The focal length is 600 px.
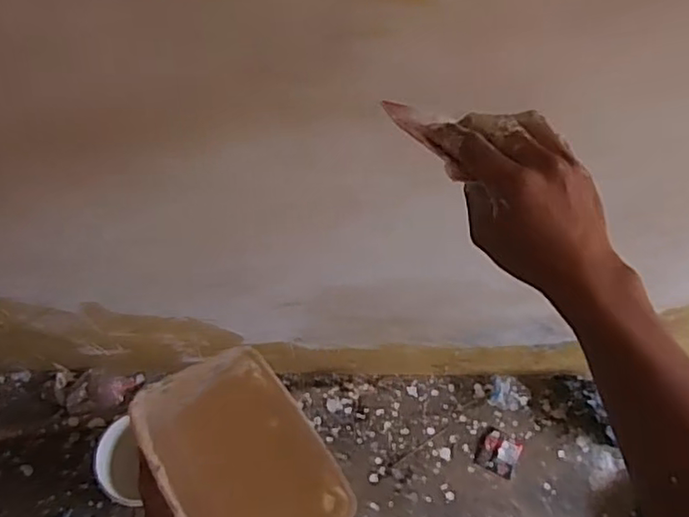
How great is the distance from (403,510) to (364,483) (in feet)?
0.33

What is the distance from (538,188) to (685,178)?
391mm

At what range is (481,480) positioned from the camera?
1.35 meters

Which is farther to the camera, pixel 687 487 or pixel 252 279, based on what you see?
pixel 252 279

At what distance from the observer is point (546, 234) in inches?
15.17

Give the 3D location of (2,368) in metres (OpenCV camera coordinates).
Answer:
(-0.757, 0.242, 1.304)

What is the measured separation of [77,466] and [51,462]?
0.06 meters

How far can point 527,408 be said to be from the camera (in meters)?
1.40

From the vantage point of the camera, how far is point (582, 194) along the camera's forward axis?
396mm

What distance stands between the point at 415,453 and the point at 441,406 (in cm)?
12.4

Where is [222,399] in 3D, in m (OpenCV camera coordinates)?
(-0.105, 0.121, 0.514)

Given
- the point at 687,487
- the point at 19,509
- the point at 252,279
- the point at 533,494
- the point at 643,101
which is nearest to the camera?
the point at 687,487

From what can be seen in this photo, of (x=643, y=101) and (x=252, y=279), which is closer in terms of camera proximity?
(x=643, y=101)

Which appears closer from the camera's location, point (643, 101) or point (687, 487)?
point (687, 487)

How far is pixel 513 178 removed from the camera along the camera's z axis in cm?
38.0

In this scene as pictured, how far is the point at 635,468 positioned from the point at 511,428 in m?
1.04

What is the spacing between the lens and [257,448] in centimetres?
50.0

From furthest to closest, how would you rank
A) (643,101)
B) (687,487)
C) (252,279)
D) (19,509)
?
1. (19,509)
2. (252,279)
3. (643,101)
4. (687,487)

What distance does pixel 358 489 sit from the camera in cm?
132.8

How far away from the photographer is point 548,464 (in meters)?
1.36

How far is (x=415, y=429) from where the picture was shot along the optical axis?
1.39m

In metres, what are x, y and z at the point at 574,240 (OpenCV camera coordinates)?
(0.145, -0.011, 0.386)

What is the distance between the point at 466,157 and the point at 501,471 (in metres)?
1.14
